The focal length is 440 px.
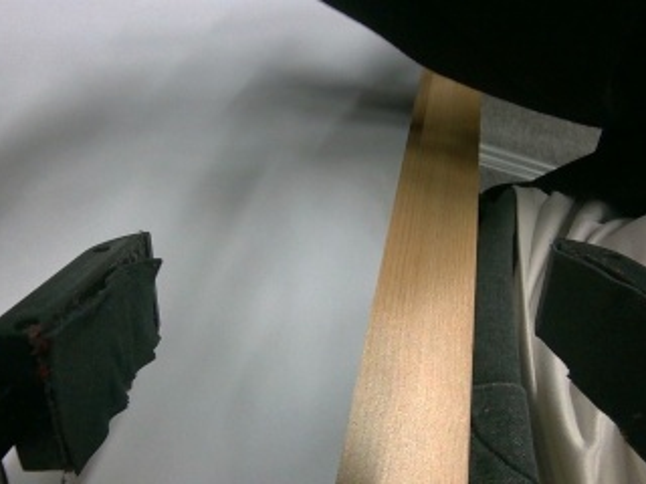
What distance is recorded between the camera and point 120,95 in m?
0.210

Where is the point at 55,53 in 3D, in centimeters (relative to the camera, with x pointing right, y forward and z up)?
(-14.2, 22.4, 10.0)

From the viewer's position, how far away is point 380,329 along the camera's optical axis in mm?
160

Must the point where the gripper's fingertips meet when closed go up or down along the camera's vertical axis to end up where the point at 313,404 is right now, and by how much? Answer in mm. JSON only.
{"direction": "down", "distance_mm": 43}

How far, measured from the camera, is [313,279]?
0.161 m

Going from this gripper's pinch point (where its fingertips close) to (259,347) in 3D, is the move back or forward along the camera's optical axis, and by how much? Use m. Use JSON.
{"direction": "forward", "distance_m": 0.028}

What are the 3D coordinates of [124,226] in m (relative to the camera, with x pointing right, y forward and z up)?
(-0.075, 0.161, 0.006)

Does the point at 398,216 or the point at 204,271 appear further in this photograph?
the point at 398,216

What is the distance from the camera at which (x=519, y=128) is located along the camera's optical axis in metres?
1.283

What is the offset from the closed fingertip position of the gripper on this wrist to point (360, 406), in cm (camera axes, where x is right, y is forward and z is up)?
(0.6, 2.8, -4.6)

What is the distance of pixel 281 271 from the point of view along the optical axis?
16.1 centimetres

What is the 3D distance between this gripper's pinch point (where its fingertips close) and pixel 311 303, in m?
0.045

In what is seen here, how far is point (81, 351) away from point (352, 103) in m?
0.200

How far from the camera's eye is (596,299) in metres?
0.080

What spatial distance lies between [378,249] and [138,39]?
0.187 meters

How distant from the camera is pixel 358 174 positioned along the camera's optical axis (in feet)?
0.661

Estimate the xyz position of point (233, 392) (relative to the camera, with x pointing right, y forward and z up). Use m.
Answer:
(-0.027, 0.130, -0.045)

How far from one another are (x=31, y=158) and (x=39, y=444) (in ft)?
0.502

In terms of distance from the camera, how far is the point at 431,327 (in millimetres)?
167

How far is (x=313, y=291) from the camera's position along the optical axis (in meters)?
0.158

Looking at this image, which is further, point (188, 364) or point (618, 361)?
point (188, 364)

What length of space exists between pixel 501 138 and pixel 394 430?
125.3cm

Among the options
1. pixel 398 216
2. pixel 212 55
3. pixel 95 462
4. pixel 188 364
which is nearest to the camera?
pixel 95 462

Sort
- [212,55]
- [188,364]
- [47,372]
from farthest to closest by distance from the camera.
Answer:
[212,55] > [188,364] > [47,372]

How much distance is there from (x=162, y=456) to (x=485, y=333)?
0.415 ft

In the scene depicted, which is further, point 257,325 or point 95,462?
point 257,325

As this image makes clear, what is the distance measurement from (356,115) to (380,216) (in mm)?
70
